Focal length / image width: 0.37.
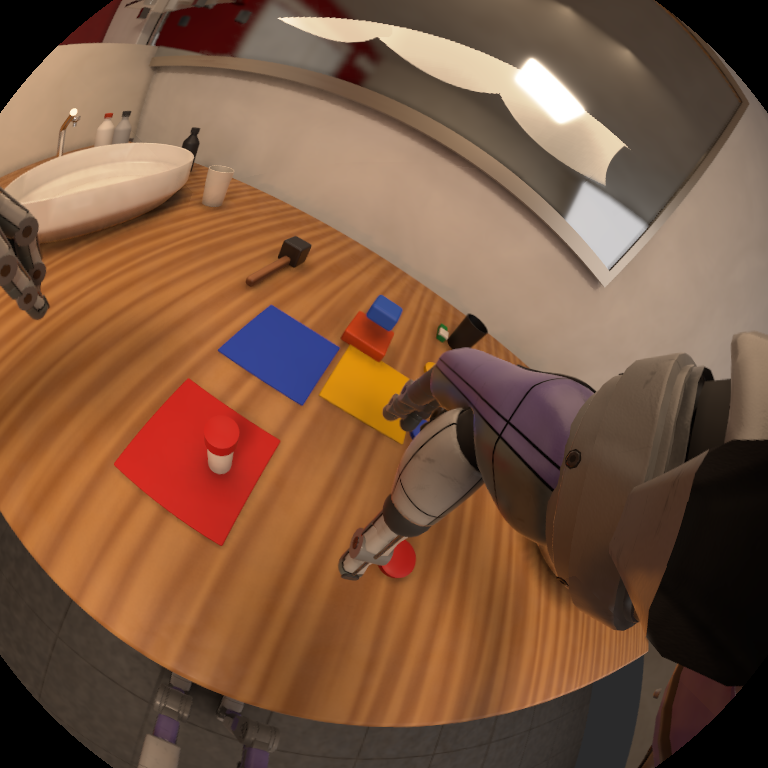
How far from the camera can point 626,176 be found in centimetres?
44.6

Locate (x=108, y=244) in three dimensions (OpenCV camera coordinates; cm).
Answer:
(-51.4, -26.0, 30.1)

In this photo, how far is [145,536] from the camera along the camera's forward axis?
6.62 inches

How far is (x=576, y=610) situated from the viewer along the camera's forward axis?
1.158 feet

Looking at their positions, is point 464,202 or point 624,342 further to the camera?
point 624,342

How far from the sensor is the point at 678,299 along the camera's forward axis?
61.5cm

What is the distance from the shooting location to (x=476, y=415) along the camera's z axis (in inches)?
3.23

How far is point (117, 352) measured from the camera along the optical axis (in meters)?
0.242

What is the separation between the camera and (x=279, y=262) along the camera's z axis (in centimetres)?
49.2

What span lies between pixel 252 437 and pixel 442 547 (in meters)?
0.278

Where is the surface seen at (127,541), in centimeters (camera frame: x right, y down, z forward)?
(-23.5, 14.4, 15.4)

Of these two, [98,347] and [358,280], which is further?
[358,280]

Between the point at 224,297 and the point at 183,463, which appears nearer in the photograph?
the point at 183,463

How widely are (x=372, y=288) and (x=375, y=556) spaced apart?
0.615 metres

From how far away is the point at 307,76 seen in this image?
46.5 centimetres

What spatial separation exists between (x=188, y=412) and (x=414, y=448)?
28.2 centimetres

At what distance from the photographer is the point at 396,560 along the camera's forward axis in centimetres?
27.8

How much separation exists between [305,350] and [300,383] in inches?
2.53

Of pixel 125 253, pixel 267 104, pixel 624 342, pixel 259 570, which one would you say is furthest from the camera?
pixel 624 342

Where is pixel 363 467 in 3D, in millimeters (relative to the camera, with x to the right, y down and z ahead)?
(-26, 106, 349)

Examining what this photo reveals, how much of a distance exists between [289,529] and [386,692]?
0.725 ft

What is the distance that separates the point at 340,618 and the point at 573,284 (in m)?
1.037

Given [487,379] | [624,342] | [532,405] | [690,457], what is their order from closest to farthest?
1. [690,457]
2. [532,405]
3. [487,379]
4. [624,342]
